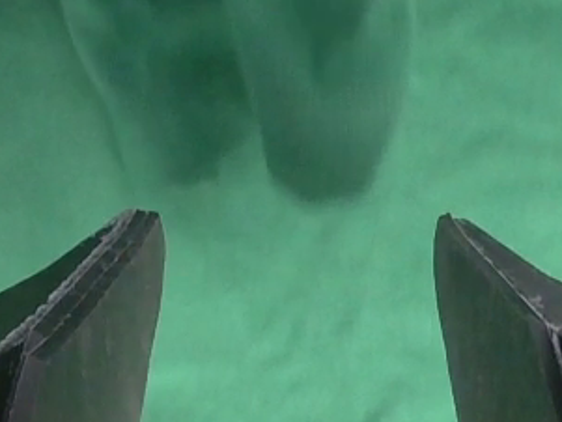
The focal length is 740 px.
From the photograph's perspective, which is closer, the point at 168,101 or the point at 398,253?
the point at 168,101

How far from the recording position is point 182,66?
184 millimetres

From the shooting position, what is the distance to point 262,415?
23.1 cm

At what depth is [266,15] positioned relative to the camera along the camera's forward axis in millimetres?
120

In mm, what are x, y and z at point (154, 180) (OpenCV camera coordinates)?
(-33, -8, 196)

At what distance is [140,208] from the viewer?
0.647ft

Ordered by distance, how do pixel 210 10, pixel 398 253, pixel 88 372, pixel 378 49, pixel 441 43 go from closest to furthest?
pixel 88 372, pixel 378 49, pixel 210 10, pixel 441 43, pixel 398 253

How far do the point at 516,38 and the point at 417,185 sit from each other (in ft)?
0.17

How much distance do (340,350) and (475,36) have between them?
103 mm

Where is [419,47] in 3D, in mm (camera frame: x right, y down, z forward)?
(39, -46, 202)

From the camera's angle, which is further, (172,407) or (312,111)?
(172,407)

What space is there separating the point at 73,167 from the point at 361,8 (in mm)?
100

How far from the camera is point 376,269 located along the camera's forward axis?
0.22 meters

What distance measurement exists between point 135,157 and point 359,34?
0.09m

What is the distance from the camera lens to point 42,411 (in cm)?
8.7

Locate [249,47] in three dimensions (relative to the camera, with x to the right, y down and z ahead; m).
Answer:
(-0.005, -0.029, 0.127)

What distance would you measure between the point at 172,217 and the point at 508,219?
10.5 centimetres

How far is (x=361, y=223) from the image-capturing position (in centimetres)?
21.6

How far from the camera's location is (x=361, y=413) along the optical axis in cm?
24.1

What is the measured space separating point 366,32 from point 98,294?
0.198 feet

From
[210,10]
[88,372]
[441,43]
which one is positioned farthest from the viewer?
[441,43]

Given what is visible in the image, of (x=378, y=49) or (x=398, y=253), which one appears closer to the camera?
(x=378, y=49)

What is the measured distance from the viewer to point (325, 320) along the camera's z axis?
22.5 cm
